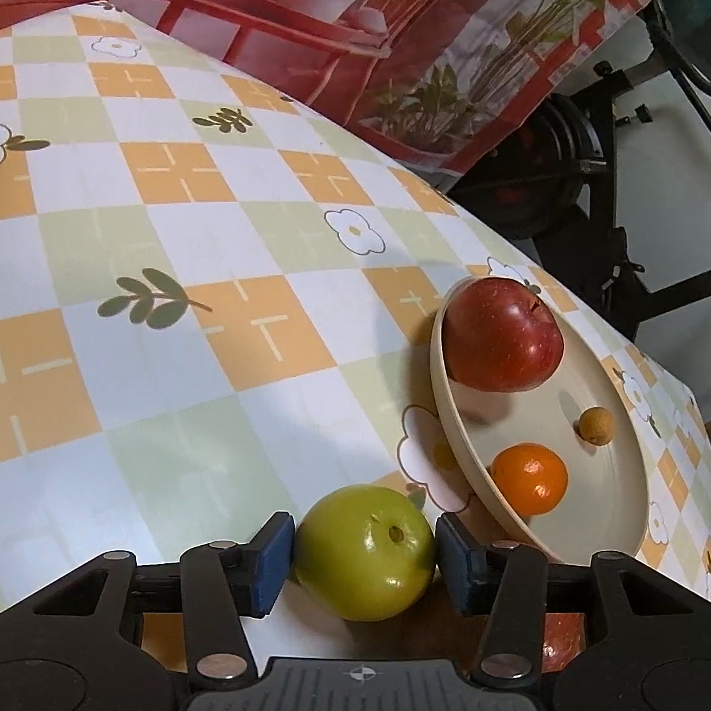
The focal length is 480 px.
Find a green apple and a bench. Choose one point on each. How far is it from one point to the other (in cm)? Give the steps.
Green apple: pixel (368, 552), depth ≈ 13.6 cm
Bench: pixel (116, 388), depth ≈ 16.1 cm
Gap in the image plane ≈ 10.4 cm
Depth gap = 16.1 - 13.6 = 2.5 cm
Total distance = sqrt(gap in the image plane^2 + depth gap^2) = sqrt(10.4^2 + 2.5^2) = 10.7 cm
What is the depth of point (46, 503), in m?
0.13
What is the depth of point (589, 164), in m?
1.04
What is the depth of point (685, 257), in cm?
116.0
